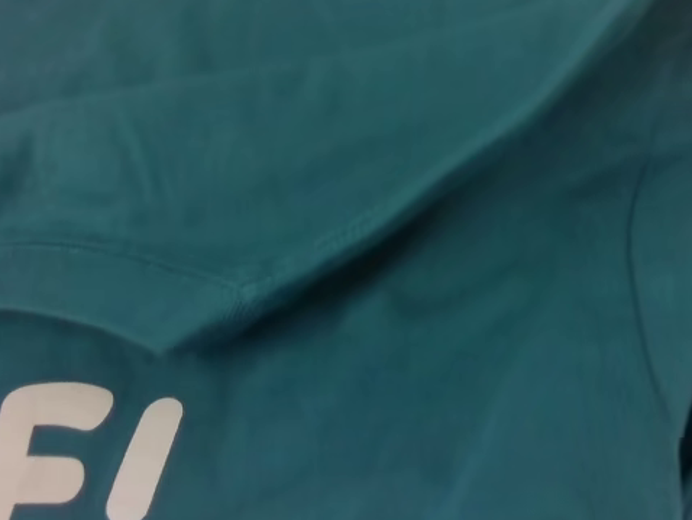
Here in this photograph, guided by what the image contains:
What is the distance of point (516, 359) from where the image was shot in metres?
0.231

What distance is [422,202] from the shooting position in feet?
0.801

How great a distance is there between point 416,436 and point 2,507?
0.382 feet

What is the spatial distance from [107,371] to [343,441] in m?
0.077

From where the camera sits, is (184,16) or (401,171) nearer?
(401,171)

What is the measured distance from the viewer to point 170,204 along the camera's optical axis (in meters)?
0.271

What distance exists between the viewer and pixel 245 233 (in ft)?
0.861

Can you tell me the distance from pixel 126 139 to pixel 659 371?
0.569 ft

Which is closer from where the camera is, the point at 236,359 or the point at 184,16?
the point at 236,359

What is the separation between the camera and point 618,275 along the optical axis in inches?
9.26

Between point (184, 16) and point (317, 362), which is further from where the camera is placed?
point (184, 16)

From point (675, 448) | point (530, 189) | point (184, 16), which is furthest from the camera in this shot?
point (184, 16)

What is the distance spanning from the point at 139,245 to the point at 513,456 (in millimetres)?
128

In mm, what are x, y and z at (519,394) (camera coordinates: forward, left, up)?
(224, -44, -35)

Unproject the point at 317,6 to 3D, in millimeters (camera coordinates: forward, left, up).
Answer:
(318, 10, 92)

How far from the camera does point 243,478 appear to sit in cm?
23.5

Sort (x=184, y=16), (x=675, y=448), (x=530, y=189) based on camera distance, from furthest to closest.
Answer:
(x=184, y=16)
(x=530, y=189)
(x=675, y=448)

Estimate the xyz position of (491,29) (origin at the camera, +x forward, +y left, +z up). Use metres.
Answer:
(0.277, -0.047, 0.074)

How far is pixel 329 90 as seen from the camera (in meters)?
0.275

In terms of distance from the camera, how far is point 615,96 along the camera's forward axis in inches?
9.78

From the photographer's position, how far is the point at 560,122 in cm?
24.8
